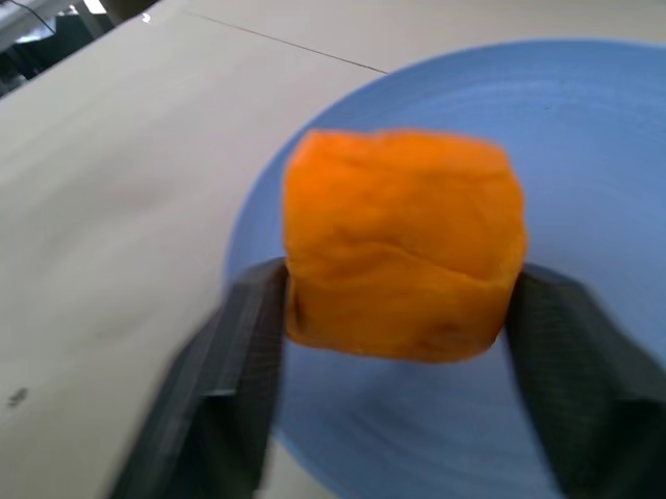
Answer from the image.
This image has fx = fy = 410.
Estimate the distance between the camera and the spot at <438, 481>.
The camera's distance to the spot at <438, 481> comes out to 105 millimetres.
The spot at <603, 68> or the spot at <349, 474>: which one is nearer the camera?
The spot at <603, 68> and the spot at <349, 474> differ in depth, and the closer of them is the spot at <349, 474>.
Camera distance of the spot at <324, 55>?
The estimated depth of the spot at <324, 55> from the camera is 308 millimetres.
